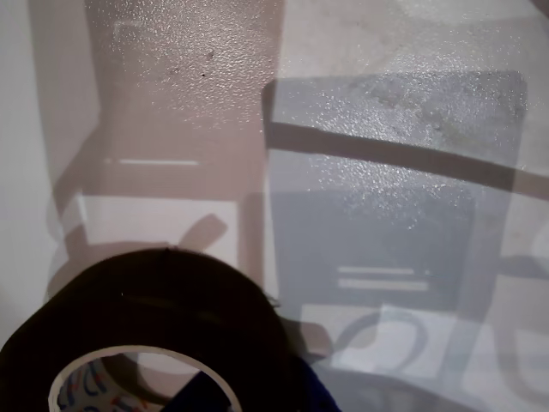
quick q: the spot at 158,236 under 2.5 in from the cam? Answer yes or no. -> no
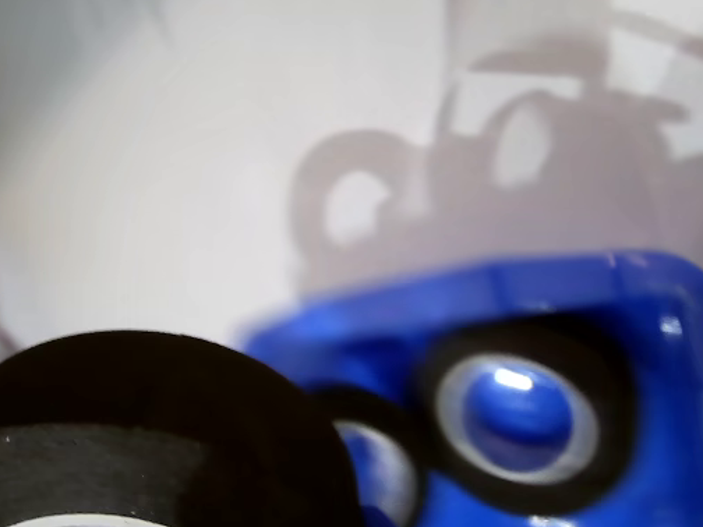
quick q: the spot at 233,211 under 18 in from the cam? Answer yes or no. -> yes
